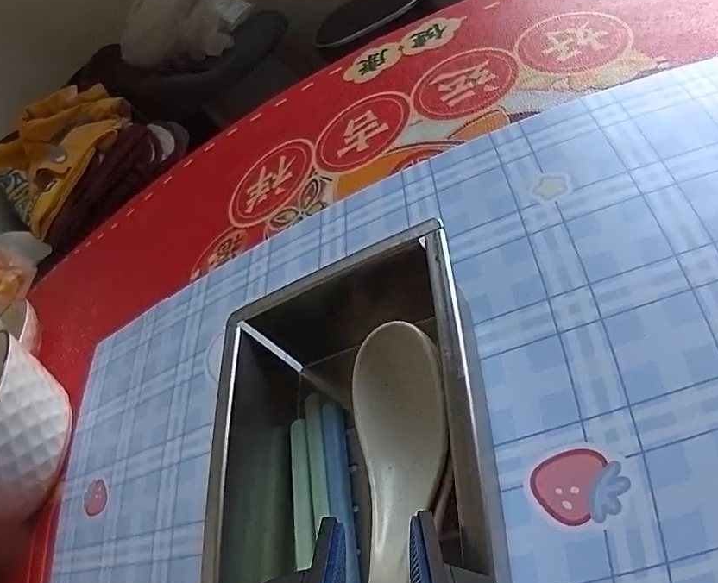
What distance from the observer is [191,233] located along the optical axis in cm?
38.8

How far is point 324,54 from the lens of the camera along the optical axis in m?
0.925

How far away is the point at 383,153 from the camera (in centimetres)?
30.3

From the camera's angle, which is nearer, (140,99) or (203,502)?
(203,502)

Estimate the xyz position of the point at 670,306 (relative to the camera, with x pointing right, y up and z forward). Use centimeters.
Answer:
(10.4, 0.0, 15.7)

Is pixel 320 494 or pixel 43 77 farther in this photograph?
pixel 43 77

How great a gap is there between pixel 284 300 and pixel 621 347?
0.406 feet

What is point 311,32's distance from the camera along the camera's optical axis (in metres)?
1.052

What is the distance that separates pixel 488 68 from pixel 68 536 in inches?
15.25

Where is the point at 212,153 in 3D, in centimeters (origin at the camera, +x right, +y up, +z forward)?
(-13.0, 12.9, 46.2)

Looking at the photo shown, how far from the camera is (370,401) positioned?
0.542 ft

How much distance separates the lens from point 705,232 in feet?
0.542

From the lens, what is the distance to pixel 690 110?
201 mm

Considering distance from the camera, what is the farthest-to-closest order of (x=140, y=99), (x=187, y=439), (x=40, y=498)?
(x=140, y=99) → (x=40, y=498) → (x=187, y=439)

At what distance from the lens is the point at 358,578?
0.507 feet

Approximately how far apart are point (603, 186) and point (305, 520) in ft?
0.582

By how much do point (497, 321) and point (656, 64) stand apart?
175 millimetres
